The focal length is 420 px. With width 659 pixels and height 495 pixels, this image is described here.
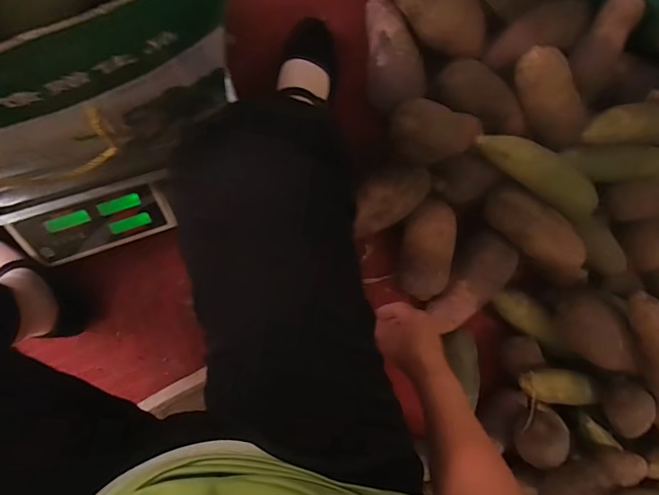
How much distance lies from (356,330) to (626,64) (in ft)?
2.127

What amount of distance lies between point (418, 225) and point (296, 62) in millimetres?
296

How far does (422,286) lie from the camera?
2.172 feet

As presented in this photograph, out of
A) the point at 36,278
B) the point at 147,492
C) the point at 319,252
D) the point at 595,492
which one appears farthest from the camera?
the point at 595,492

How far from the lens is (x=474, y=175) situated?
2.112 ft

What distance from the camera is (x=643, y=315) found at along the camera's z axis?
2.077 feet

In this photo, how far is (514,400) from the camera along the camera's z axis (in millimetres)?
708

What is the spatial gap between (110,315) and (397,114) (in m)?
0.526

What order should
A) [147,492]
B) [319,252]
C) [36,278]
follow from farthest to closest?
[36,278] > [319,252] > [147,492]

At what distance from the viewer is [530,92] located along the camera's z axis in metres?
0.647

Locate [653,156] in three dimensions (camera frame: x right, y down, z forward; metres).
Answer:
(0.468, -0.130, 0.654)

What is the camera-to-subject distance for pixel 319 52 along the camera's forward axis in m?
0.628

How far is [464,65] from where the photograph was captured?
64.3 cm

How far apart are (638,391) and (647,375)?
39mm

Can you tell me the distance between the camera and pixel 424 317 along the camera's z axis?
0.513 meters

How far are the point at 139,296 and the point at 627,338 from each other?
0.741 m

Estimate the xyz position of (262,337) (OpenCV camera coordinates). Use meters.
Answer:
(-0.062, 0.083, 0.376)

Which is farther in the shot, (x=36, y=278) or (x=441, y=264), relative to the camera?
(x=441, y=264)

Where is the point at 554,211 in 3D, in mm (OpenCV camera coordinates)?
(310, -48, 611)

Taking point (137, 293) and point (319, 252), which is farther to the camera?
point (137, 293)

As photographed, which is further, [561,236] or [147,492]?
[561,236]

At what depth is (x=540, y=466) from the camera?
672 mm

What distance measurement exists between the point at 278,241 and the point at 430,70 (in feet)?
1.341
